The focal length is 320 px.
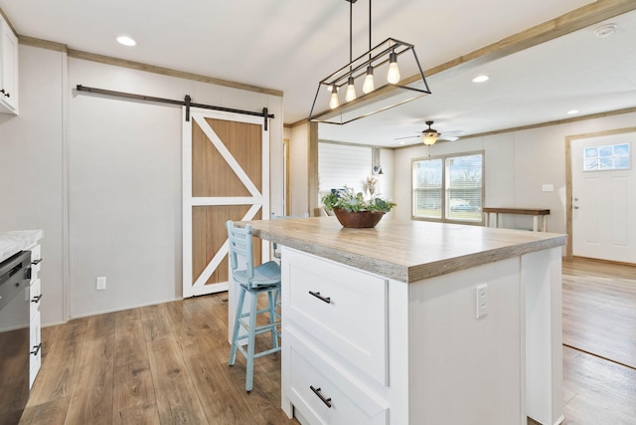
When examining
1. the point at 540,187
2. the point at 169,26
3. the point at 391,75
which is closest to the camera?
the point at 391,75

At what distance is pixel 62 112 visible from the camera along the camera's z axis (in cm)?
299

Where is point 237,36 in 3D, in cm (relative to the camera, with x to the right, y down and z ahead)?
(-73, -160, 291)

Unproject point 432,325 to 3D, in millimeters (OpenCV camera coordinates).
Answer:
(379, 375, 1060)

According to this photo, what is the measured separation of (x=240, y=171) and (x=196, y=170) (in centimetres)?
54

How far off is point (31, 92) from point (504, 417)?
13.6 ft

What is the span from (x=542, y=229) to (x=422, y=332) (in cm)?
644

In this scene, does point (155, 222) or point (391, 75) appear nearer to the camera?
point (391, 75)

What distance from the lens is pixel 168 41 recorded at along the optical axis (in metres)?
2.98

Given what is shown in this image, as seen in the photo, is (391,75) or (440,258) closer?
(440,258)

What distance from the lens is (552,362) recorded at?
154 centimetres

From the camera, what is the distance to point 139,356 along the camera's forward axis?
235 centimetres

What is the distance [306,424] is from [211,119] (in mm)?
3284

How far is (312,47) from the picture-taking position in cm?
311

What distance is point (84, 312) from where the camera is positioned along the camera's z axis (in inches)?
125

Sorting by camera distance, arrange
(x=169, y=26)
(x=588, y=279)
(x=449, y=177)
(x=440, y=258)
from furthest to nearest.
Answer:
1. (x=449, y=177)
2. (x=588, y=279)
3. (x=169, y=26)
4. (x=440, y=258)

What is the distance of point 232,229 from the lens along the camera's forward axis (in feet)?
6.79

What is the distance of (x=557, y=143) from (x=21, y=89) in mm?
7756

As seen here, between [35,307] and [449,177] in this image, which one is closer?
[35,307]

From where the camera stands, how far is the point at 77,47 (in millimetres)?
3053

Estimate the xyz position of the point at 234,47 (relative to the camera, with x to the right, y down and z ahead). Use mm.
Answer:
(-814, -1600, 3107)

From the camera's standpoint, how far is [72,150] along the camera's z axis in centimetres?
309

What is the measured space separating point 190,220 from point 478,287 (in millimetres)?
3186
